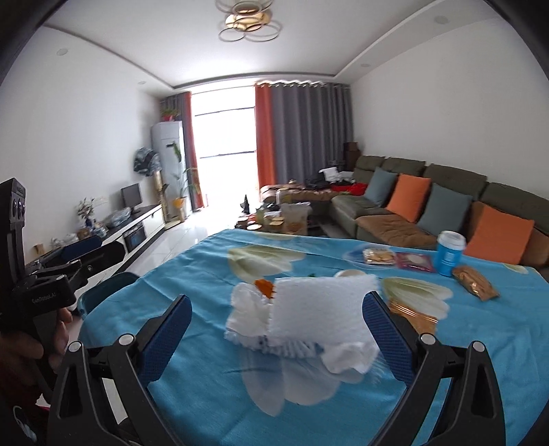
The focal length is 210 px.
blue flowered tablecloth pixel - (205, 395)
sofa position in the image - (394, 228)
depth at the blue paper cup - 30.0 cm.
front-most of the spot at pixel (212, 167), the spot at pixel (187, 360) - The spot at pixel (187, 360).
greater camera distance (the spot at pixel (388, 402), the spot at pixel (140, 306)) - The spot at pixel (140, 306).
